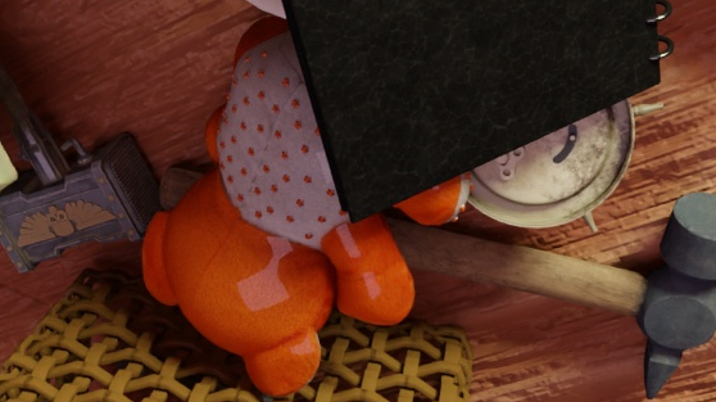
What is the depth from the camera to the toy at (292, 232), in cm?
60.7
